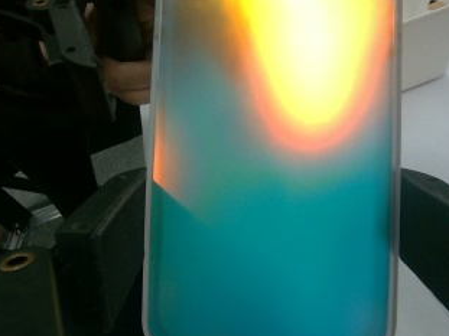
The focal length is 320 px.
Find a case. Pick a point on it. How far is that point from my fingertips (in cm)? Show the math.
Where the fingertips would meet: pixel (265, 189), depth ≈ 11.2 cm
Case: pixel (275, 178), depth ≈ 7.7 cm
Forward = object depth − fingertip depth = 7.7 − 11.2 = -3.5 cm
Right of the fingertips ≈ 0.0 cm
Down from the fingertips ≈ -0.5 cm
Total distance = √(forward² + right² + down²) = √((-3.5)² + 0.0² + (-0.5)²) = 3.5 cm
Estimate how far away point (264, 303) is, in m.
0.078
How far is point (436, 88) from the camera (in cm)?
37.4
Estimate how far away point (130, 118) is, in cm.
150.2
